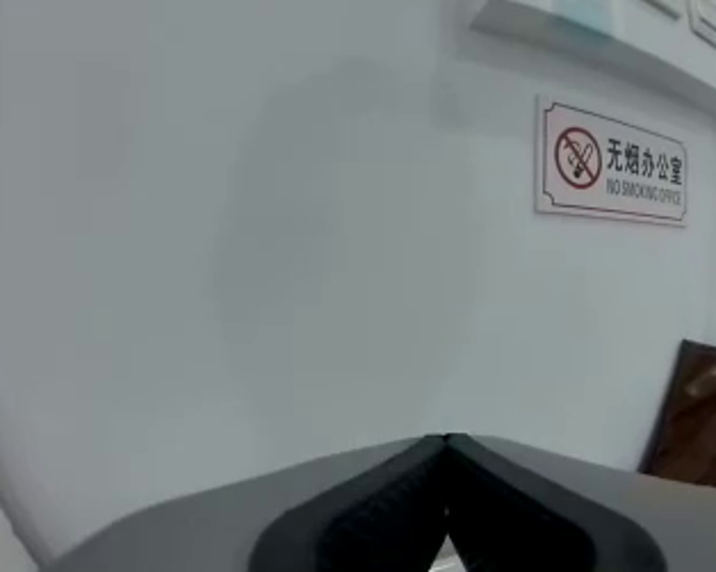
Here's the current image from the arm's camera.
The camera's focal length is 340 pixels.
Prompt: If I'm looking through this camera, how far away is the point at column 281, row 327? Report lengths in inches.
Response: Around 11.2 inches.

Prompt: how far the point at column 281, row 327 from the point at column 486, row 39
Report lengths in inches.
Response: 12.5 inches

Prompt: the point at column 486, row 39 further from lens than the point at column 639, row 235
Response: no

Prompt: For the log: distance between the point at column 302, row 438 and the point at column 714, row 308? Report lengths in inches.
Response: Somewhere around 22.3 inches.

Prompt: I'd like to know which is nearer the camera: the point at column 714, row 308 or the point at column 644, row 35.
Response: Looks like the point at column 644, row 35.

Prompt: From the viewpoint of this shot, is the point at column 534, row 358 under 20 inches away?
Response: yes

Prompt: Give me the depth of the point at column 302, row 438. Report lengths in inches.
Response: Approximately 11.9 inches.

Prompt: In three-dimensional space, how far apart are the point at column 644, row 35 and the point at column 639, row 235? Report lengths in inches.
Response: About 8.9 inches, straight-line.

